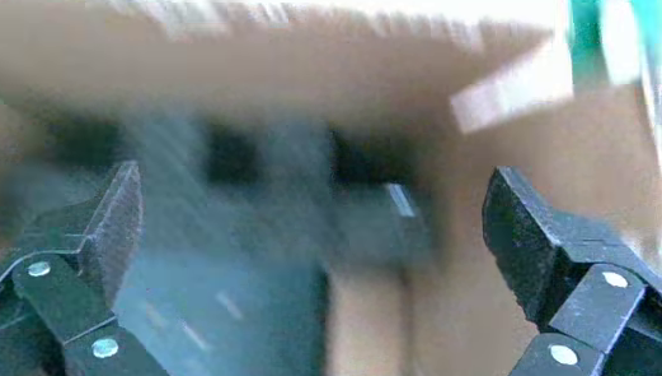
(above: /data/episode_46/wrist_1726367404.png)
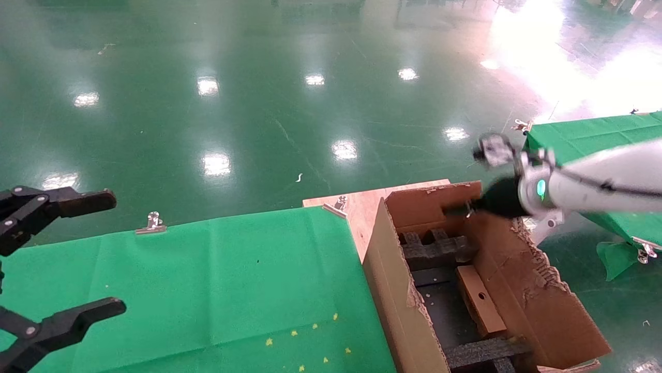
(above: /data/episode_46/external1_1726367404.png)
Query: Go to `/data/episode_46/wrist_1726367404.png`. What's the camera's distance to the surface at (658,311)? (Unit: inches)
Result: roughly 4.2 in
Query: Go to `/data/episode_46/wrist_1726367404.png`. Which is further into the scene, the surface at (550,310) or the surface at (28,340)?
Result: the surface at (550,310)
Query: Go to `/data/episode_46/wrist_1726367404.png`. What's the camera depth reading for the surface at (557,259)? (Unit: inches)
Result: roughly 4.7 in
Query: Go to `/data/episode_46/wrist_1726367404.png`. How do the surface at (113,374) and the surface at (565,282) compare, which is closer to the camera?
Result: the surface at (113,374)
